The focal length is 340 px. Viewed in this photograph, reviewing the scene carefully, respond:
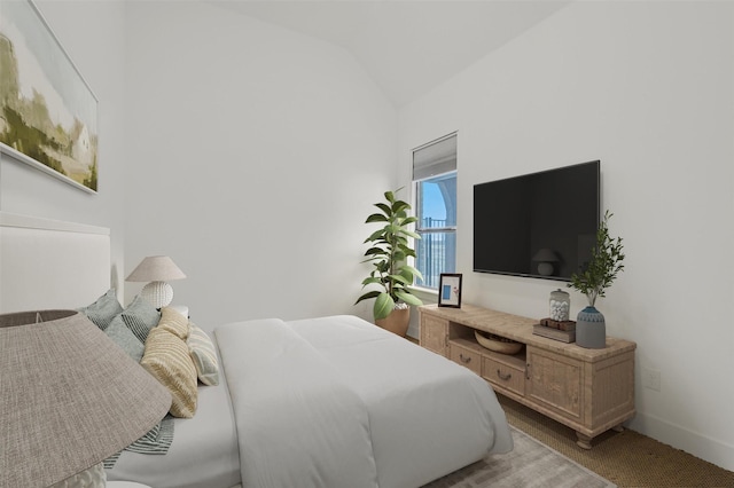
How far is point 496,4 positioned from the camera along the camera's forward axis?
9.13ft

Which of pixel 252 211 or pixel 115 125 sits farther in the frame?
pixel 252 211

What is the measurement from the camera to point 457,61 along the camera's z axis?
3428 millimetres

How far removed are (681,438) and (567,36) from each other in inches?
107

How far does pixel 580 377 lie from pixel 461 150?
233 cm

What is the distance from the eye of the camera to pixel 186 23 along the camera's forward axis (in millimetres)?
3305

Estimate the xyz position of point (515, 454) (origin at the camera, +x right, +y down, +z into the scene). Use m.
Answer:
(0.81, 1.14, 1.85)

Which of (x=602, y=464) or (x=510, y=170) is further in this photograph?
(x=510, y=170)

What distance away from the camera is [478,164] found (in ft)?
10.8

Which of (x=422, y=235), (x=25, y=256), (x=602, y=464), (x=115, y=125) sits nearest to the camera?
(x=25, y=256)

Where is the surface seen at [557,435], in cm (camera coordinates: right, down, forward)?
(115, 116, 206)

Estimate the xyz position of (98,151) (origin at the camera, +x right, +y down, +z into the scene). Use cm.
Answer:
(-169, -58, 215)

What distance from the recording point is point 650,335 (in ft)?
6.77

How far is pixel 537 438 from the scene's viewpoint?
80.1 inches

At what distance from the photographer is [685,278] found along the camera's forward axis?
193cm

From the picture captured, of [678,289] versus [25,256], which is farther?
[678,289]

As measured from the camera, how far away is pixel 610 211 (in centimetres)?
226

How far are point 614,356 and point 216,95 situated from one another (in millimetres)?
3929

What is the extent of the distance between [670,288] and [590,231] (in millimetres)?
522

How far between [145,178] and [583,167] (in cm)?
363

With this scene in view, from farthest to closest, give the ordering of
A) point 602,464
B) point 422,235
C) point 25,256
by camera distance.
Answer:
point 422,235, point 602,464, point 25,256

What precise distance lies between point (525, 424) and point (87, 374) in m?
2.45

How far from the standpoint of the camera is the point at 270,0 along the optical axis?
3383 millimetres
